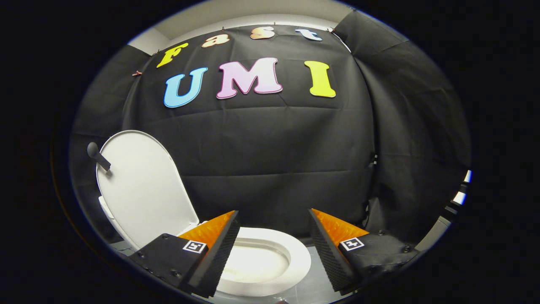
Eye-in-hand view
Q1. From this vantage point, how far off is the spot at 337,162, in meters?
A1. 0.703 meters

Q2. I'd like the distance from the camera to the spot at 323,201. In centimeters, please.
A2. 71.9 centimeters

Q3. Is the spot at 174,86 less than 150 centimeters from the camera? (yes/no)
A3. yes

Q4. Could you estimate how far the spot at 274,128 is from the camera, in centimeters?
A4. 67.1 centimeters

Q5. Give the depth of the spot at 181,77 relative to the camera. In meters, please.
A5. 0.611 meters

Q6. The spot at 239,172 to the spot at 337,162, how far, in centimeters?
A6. 52.5 centimeters

